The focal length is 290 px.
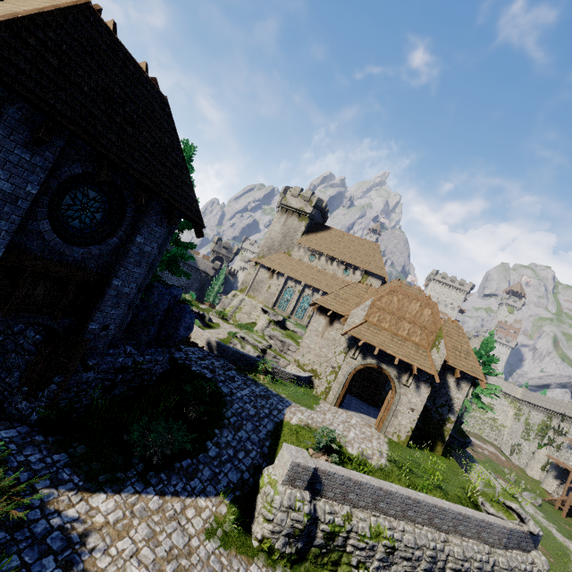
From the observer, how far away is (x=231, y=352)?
18219mm

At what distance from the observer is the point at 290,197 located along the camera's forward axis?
1939 inches

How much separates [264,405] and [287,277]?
101 feet

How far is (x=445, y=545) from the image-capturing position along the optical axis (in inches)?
465

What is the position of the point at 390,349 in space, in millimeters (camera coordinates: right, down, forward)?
(6644, 4078, 18250)

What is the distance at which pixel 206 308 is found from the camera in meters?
51.0

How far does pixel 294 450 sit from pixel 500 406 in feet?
287

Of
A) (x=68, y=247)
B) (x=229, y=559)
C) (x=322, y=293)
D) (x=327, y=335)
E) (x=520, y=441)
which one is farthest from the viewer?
(x=520, y=441)

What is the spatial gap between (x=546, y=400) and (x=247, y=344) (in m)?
72.6

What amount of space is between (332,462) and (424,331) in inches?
427

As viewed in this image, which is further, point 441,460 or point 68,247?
point 441,460

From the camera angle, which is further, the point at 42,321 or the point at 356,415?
the point at 356,415

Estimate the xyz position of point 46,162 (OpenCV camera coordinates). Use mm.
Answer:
(-5061, -2621, 6055)

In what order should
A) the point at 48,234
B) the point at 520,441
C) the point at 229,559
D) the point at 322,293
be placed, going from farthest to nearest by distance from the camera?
the point at 520,441
the point at 322,293
the point at 229,559
the point at 48,234

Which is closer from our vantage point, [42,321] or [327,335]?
[42,321]

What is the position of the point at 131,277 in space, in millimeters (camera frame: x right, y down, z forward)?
(-4974, -274, 9227)

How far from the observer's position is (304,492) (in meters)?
9.79

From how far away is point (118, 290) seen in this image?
29.4 feet

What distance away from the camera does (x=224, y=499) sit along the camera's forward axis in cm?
929

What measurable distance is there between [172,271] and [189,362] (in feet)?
15.3

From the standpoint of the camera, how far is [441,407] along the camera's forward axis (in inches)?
790

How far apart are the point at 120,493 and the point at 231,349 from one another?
10743mm

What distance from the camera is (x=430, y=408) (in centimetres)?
2022
